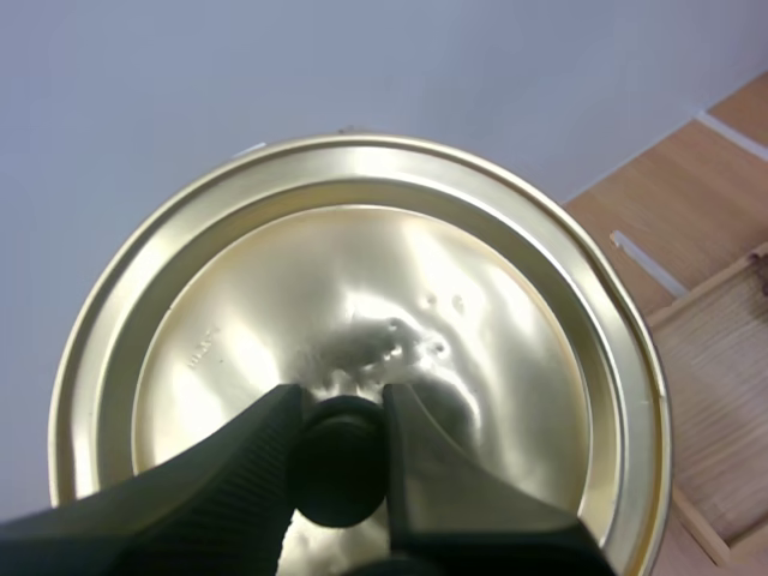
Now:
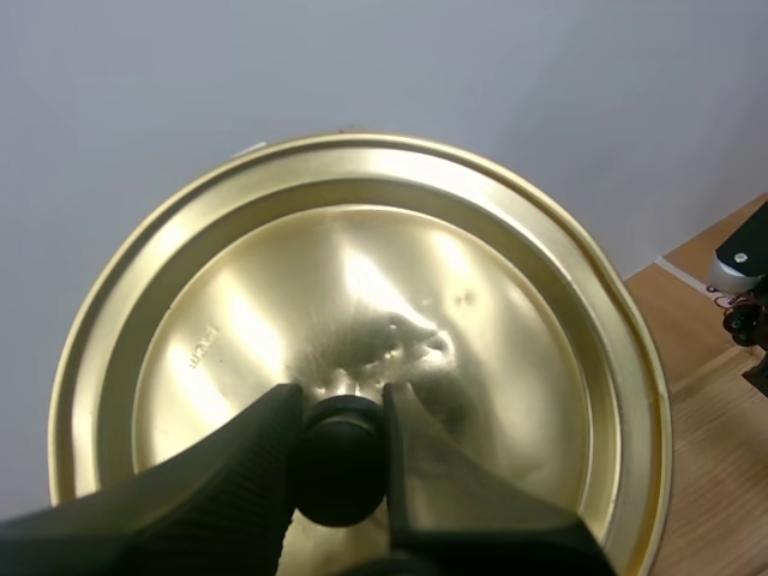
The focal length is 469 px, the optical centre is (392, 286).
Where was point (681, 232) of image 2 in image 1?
[734, 76]
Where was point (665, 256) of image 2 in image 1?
[708, 109]
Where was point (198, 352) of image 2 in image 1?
moved
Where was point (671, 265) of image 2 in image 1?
[715, 122]
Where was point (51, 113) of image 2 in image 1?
out of view
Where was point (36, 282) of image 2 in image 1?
out of view
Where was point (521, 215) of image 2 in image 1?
moved
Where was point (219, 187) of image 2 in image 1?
moved
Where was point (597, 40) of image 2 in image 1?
out of view
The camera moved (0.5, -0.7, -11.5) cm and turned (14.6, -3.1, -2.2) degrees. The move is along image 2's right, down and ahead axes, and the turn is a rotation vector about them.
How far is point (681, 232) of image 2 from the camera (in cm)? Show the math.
Match in image 1: (734, 76)
Lens distortion: small
Corrected for the turn = (734, 76) rotated by (-14.6, 3.1, 2.2) degrees = (752, 215)
Disparity in x = 752 - 681 = 71 px
Pixels from centre = 752 - 392 = 360 px
Depth = (focal length · move right - pixels from centre · move ahead) / disparity = (469 · 0.5 - 360 · (-11.5)) / 71 = (234.5 - (-4140)) / 71 = 4374.5 / 71 = 61.6 cm
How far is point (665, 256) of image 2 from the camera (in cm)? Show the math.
Match in image 1: (708, 109)
Lens distortion: small
Corrected for the turn = (708, 109) rotated by (-14.6, 3.1, 2.2) degrees = (731, 244)
Disparity in x = 731 - 665 = 66 px
Pixels from centre = 731 - 392 = 339 px
Depth = (focal length · move right - pixels from centre · move ahead) / disparity = (469 · 0.5 - 339 · (-11.5)) / 66 = (234.5 - (-3898.5)) / 66 = 4133 / 66 = 62.6 cm
